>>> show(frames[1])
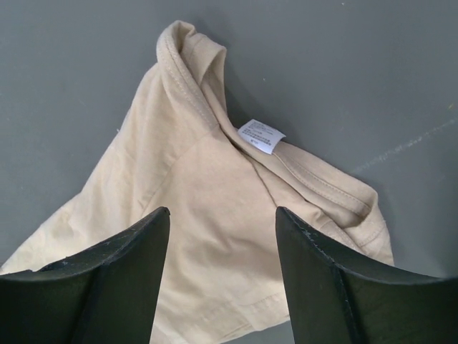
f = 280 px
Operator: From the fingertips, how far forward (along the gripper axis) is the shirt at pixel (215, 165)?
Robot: ~6.8 centimetres.
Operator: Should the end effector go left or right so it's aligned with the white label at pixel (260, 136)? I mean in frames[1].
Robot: Right.
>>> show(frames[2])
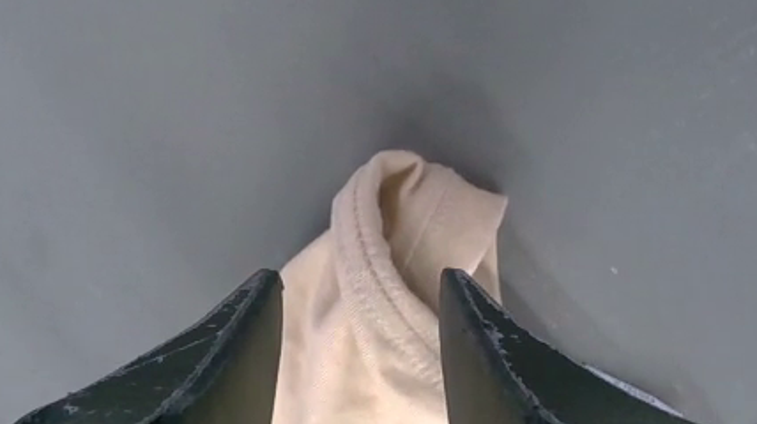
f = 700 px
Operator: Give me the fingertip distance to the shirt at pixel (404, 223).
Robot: ~3.9 centimetres.
